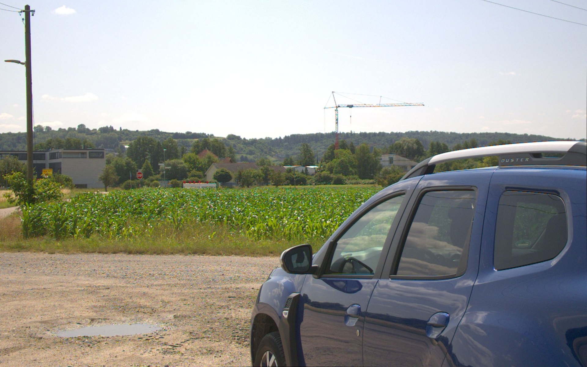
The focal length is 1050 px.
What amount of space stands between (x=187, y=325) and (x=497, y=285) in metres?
7.91

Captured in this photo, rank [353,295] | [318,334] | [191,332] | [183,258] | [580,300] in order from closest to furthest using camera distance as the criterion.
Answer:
1. [580,300]
2. [353,295]
3. [318,334]
4. [191,332]
5. [183,258]

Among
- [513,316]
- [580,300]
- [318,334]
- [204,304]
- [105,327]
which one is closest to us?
[580,300]

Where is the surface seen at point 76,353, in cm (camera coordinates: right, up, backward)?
(-196, -157, -953)

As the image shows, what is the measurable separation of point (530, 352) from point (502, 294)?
1.54 ft

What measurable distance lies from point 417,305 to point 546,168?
0.87 metres

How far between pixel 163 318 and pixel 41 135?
99.6ft

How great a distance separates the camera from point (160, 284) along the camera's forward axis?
15409mm

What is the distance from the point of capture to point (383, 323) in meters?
4.61

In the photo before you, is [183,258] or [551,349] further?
[183,258]

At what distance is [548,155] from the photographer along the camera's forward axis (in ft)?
13.1

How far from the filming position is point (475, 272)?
3928 millimetres

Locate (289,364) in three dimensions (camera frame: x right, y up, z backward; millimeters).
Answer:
(-11, -1037, -5931)

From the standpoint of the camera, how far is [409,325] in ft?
14.5

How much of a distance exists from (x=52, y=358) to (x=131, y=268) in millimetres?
8590

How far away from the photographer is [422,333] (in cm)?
430

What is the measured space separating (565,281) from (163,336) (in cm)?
751

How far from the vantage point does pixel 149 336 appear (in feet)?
34.9

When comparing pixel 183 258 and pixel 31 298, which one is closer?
pixel 31 298

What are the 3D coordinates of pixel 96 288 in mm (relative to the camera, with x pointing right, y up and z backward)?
(-2779, -1537, -14944)

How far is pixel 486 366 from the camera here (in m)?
3.69

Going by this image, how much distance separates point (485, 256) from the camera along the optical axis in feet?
13.1

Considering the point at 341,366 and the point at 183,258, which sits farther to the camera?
the point at 183,258
